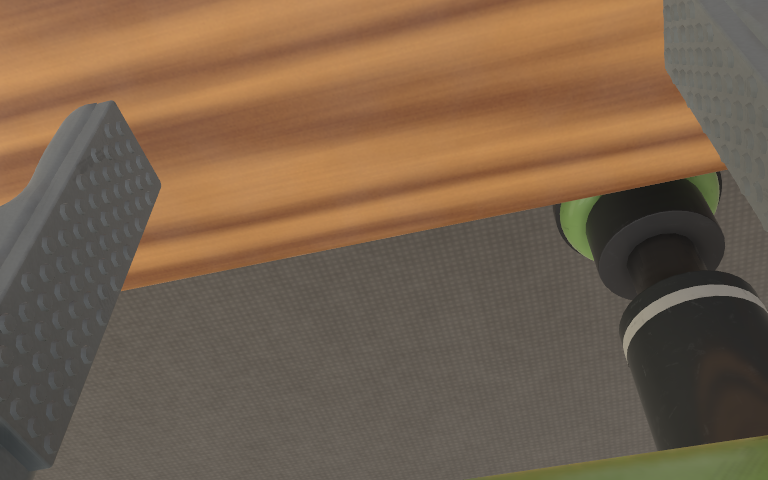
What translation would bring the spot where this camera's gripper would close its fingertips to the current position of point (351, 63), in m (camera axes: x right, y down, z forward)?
(-0.019, -0.071, 0.276)

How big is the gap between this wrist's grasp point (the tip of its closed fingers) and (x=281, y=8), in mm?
278

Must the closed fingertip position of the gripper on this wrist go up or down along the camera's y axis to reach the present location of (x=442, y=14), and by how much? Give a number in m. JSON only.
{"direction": "up", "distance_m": 0.093}

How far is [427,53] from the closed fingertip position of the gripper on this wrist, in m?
0.284

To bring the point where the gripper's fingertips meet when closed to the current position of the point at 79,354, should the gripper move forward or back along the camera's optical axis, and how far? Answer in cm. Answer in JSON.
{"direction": "back", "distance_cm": 2.6}

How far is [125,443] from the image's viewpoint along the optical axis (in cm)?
197.9

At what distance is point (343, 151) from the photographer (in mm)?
459

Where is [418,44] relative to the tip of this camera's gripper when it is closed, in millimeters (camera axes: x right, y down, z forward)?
(19, -79, 269)

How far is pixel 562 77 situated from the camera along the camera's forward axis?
42.6 cm

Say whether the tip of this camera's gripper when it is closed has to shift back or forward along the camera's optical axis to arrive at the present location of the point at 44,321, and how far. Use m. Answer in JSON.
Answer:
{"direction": "back", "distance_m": 0.032}

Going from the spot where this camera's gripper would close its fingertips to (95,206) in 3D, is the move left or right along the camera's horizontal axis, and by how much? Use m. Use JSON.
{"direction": "left", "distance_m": 0.051}

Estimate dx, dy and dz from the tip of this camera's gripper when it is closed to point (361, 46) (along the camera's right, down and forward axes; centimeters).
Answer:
(-1.3, -7.9, 27.0)

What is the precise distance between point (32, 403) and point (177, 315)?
5.287 ft

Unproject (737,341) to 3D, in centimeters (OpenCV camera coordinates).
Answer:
(24.7, 7.1, 51.4)

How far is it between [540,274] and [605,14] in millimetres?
1213

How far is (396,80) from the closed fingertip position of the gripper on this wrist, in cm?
29.1

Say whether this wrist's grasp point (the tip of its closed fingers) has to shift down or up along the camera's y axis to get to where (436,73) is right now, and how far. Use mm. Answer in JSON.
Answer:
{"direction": "up", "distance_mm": 66}

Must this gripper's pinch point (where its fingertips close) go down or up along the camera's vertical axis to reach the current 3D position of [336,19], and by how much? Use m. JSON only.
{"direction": "up", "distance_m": 0.091}

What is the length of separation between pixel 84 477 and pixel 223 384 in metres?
0.617

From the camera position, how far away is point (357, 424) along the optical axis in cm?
193.0
